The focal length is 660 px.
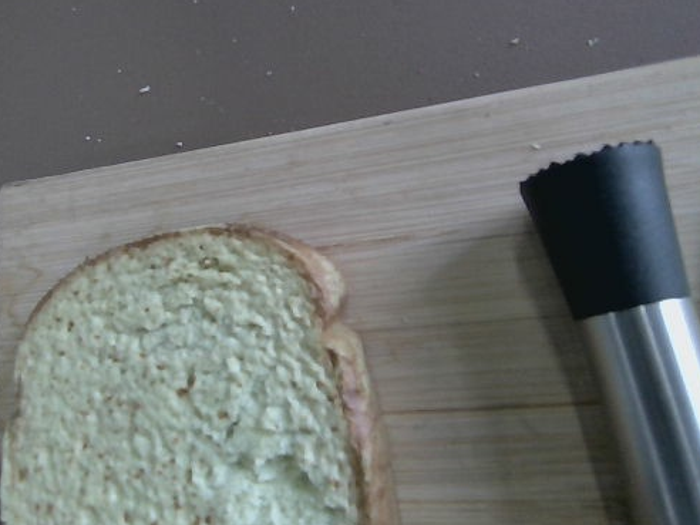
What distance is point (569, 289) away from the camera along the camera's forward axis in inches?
6.17

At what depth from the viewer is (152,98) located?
0.782 ft

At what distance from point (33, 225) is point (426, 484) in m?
0.155

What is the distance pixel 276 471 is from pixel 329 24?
0.481ft

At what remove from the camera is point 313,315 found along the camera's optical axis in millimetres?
172

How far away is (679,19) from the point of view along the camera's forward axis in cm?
19.5

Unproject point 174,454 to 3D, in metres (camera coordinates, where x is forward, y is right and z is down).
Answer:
(0.176, -0.047, 0.051)

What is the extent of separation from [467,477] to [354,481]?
3.1 cm

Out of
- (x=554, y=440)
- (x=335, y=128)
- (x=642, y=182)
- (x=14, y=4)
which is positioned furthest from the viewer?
(x=14, y=4)

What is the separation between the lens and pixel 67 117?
0.812ft

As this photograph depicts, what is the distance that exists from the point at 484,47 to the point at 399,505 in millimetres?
139

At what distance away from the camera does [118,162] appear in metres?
0.238

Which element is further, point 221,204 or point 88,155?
point 88,155

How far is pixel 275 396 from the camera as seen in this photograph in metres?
0.171

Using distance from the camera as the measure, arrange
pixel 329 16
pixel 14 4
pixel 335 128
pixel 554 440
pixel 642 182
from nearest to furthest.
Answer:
pixel 642 182 → pixel 554 440 → pixel 335 128 → pixel 329 16 → pixel 14 4

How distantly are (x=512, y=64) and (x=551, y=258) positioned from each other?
0.076m

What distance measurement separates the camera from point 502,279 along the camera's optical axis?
18.0 centimetres

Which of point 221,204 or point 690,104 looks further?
point 221,204

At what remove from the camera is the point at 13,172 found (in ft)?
0.822

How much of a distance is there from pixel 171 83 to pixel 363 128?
8.5 cm

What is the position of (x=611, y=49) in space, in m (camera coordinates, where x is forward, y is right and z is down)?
(0.199, 0.078, -0.064)

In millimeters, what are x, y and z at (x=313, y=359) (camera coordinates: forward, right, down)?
(170, -9, 25)

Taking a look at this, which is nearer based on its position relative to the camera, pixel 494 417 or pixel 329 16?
pixel 494 417
